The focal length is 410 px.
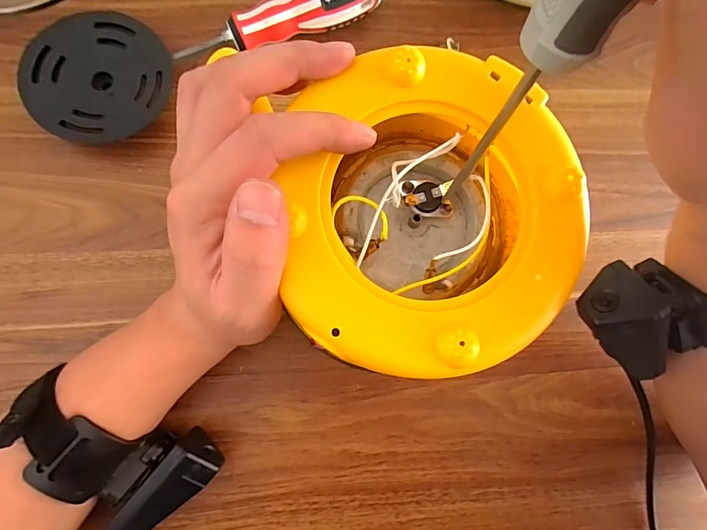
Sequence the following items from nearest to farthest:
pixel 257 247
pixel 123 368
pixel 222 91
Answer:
pixel 257 247 → pixel 222 91 → pixel 123 368

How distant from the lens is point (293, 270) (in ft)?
0.577

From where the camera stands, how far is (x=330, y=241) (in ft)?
0.588

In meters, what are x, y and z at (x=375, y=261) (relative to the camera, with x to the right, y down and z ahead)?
(0.012, -0.002, 0.216)

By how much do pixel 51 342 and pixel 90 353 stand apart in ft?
0.245

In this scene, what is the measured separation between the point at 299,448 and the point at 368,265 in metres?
0.143

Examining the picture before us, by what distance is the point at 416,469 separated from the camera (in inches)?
10.98

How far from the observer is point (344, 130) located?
17.3cm

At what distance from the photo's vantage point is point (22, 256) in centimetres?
28.4

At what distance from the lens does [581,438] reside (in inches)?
11.28

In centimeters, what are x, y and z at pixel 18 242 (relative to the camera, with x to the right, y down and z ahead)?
(-22.1, -1.5, 28.6)

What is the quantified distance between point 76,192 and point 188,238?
17.1cm

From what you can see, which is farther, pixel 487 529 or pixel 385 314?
pixel 487 529

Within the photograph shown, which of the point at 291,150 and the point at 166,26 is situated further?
the point at 166,26

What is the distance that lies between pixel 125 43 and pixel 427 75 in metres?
0.229

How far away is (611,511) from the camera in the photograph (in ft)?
0.925

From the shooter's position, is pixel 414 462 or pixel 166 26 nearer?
pixel 414 462

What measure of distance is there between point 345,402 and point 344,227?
135 millimetres

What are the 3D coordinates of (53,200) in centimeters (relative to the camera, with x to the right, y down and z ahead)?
(-20.2, -4.4, 29.1)

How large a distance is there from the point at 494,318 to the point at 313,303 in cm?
7.9

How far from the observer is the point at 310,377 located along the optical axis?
28.4 centimetres

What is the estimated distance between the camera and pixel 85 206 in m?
0.291

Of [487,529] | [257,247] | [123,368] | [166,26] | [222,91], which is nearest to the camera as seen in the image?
[257,247]
